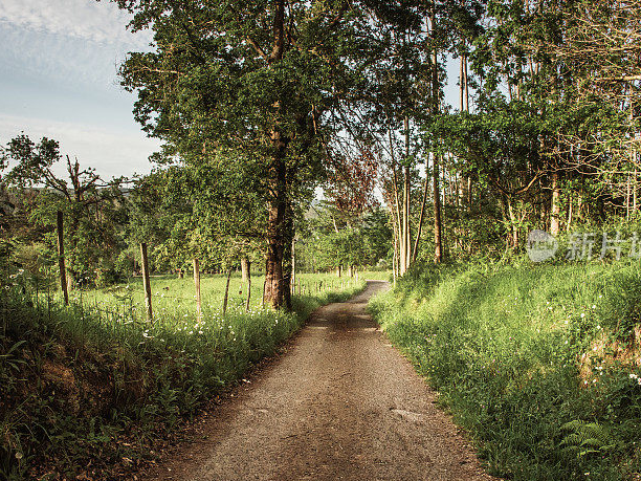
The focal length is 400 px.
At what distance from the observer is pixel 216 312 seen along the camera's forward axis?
34.2 ft

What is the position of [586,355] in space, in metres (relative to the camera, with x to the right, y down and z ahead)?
(3.92, 1.70, 5.71)

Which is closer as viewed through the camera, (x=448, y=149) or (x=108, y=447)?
(x=108, y=447)

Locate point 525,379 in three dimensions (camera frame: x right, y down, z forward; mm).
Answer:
(3134, 2128, 5951)

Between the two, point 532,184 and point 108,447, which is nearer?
point 108,447

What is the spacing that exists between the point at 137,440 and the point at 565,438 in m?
4.86

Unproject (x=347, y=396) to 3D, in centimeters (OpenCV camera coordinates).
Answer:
(49, 279, 712)

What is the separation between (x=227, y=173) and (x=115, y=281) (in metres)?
4.24

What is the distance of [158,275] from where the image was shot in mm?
66046

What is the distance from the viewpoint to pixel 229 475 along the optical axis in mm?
4409

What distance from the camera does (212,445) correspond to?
5199 millimetres

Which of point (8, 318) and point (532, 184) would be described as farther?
point (532, 184)

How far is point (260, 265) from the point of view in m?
16.3

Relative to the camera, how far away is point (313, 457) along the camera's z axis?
4819mm

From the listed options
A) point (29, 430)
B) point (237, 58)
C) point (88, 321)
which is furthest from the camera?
point (237, 58)

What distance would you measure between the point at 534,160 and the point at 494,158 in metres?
1.48

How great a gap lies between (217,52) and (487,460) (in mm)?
12796

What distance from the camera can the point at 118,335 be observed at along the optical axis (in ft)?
19.2

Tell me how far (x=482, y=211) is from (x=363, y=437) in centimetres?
1412

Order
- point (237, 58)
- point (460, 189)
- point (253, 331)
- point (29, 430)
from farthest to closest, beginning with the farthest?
point (460, 189), point (237, 58), point (253, 331), point (29, 430)

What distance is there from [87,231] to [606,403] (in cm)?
2126

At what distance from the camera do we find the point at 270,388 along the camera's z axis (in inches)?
303

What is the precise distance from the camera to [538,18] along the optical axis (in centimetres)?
689
